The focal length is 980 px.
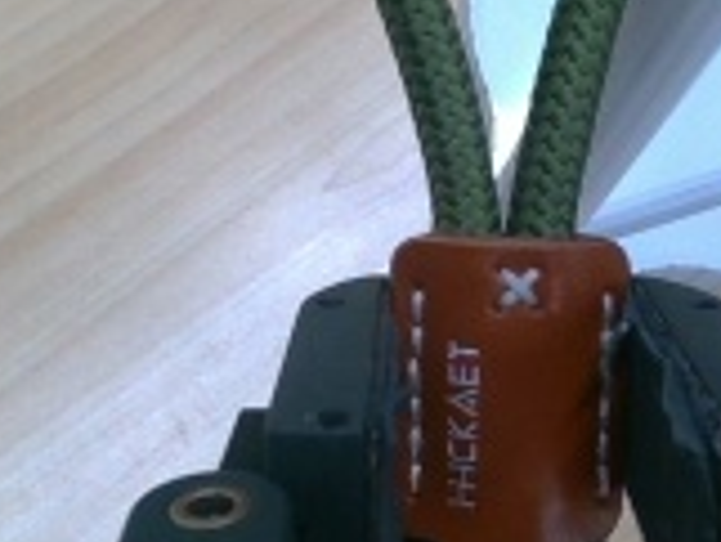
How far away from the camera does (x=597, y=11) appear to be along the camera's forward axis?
0.095 metres

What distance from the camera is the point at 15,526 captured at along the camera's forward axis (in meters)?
0.257

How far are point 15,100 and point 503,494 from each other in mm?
246

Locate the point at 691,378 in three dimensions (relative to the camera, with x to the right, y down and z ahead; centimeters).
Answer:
(3.0, 1.0, 8.4)

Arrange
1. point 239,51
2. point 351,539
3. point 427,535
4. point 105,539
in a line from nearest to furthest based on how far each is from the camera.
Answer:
point 351,539
point 427,535
point 105,539
point 239,51

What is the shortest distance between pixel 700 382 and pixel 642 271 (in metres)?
0.216

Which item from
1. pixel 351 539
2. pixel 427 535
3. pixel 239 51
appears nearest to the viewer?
pixel 351 539

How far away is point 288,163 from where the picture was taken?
305 millimetres

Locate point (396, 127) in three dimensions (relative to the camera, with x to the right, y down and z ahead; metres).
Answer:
(0.012, -0.045, 0.314)

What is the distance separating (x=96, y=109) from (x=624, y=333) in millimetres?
237

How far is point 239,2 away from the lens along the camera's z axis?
1.063ft

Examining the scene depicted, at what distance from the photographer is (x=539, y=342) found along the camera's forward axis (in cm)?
9.5

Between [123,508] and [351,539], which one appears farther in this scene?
[123,508]

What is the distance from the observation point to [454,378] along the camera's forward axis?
0.096 meters

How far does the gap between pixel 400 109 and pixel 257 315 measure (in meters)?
0.083

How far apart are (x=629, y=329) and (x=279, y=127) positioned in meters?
0.223

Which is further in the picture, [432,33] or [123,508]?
[123,508]

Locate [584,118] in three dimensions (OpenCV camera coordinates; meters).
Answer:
(0.022, -0.015, 0.097)

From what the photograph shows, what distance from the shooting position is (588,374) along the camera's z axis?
0.317ft

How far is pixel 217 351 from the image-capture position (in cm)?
28.1

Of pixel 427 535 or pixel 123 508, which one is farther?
pixel 123 508

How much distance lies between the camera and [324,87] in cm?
31.7

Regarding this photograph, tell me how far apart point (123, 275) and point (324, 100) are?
84 millimetres
